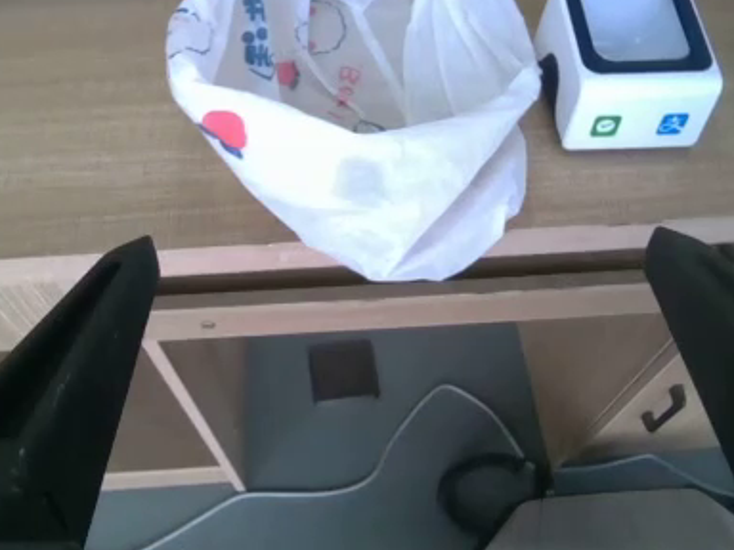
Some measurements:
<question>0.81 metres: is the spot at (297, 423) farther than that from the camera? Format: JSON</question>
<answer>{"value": true}</answer>
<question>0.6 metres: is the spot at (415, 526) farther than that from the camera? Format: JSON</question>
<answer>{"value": true}</answer>
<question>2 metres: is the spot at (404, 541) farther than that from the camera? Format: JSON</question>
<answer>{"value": false}</answer>
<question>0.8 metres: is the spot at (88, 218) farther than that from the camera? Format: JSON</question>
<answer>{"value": false}</answer>
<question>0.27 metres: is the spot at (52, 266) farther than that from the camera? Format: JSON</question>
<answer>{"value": true}</answer>
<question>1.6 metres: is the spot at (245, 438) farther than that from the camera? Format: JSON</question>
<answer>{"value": false}</answer>
